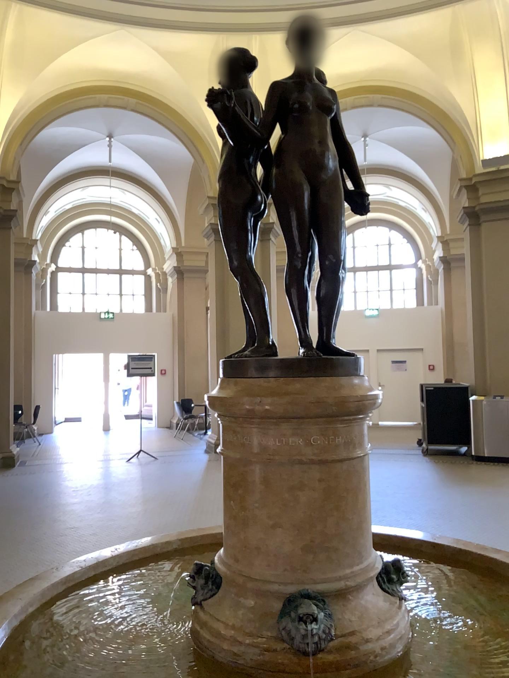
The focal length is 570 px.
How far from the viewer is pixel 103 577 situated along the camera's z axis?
2.21 m

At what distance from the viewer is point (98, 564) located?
7.18ft

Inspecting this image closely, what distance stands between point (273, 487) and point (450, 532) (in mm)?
1229

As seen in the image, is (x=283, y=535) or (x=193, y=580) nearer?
(x=283, y=535)

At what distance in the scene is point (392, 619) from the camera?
5.07ft

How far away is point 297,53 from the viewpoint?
162 centimetres

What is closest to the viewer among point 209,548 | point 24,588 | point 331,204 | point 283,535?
point 283,535

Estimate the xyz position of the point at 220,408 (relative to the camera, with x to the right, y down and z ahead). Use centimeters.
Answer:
(-10, 20, 162)

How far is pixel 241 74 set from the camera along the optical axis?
1.76m

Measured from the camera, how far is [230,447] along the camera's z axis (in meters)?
1.60

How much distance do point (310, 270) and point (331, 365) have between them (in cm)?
27

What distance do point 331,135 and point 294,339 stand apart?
0.61 meters

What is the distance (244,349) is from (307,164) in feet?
1.83

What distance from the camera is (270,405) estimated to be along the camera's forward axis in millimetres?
1502

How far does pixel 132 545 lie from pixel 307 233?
153 centimetres

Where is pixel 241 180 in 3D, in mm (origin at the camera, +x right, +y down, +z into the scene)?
(-43, -468, 1688)

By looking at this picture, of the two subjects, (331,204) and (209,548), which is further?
(209,548)

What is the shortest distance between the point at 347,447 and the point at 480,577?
3.51 ft

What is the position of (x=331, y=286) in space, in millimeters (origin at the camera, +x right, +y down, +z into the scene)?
(218, -147, 1628)

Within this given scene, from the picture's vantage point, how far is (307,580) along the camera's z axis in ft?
4.93

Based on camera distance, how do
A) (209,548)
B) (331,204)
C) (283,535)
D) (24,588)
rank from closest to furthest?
(283,535), (331,204), (24,588), (209,548)

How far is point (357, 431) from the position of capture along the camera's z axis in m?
1.61

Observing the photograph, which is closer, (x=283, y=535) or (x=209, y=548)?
(x=283, y=535)
